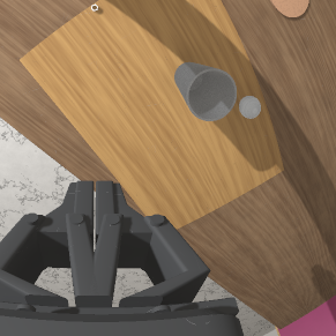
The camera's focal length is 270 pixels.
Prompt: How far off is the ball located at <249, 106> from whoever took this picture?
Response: It's roughly 17.4 inches from the lens.

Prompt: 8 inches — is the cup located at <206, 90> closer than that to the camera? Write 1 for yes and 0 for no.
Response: 0

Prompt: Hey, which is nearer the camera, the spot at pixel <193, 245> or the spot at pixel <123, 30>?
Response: The spot at pixel <123, 30>, it seems.

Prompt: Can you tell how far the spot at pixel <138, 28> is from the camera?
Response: Close to 14.6 inches.

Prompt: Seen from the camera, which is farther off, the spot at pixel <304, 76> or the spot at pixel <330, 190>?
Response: The spot at pixel <330, 190> is further away.

